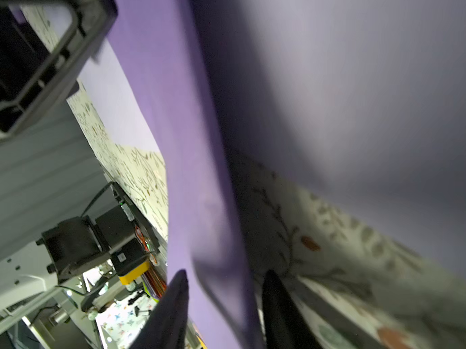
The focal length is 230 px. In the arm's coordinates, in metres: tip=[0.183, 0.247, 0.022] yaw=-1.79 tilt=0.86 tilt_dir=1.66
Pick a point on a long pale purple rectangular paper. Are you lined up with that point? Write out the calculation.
Long pale purple rectangular paper: pixel (200, 249)
Spot straight below the gripper: (229, 283)
Gap right in the picture ≈ -0.017 m
Gap up in the picture ≈ 0.006 m
Picture right, in the arm's axes = (cos(yaw), sin(yaw)) = (cos(-1.79), sin(-1.79)) = (-0.217, -0.976)
Picture up, in the arm's axes = (-sin(yaw), cos(yaw)) = (0.976, -0.217)
Move = gap right × picture right + gap up × picture up = -0.017 × (-0.217, -0.976) + 0.006 × (0.976, -0.217) = (0.010, 0.015) m
Target = tip + move = (0.183, 0.247) + (0.010, 0.015) = (0.193, 0.262) m
Distance to move = √(0.010² + 0.015²) = 0.018 m
Lined up (within 0.02 m)? 0.018 < 0.02, so yes
